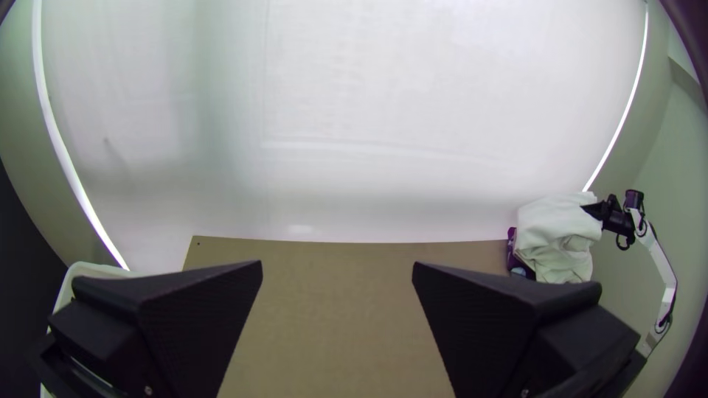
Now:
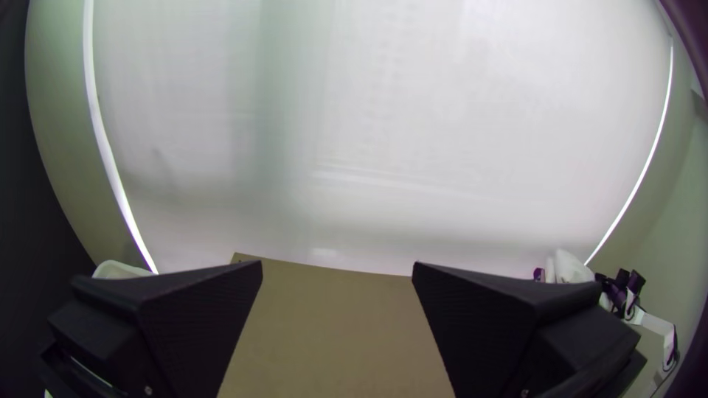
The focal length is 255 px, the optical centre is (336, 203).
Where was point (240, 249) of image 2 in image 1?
[200, 232]
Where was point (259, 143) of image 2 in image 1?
[204, 117]
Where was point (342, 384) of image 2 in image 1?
[314, 364]
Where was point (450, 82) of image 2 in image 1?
[402, 36]
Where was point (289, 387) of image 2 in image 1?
[260, 372]
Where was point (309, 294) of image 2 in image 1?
[271, 271]
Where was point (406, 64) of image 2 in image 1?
[352, 20]
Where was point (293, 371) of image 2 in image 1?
[261, 354]
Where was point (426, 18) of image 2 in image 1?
out of view
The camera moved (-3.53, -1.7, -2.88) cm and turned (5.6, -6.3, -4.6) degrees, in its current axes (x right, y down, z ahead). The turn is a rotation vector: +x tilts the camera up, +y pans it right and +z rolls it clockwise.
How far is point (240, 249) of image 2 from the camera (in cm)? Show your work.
Same point in image 1: (200, 232)
Lens distortion: too large to triangulate
Depth: about 66.6 cm
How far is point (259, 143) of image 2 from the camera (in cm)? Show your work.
Same point in image 1: (204, 117)
Lens distortion: too large to triangulate
Depth: about 48.0 cm
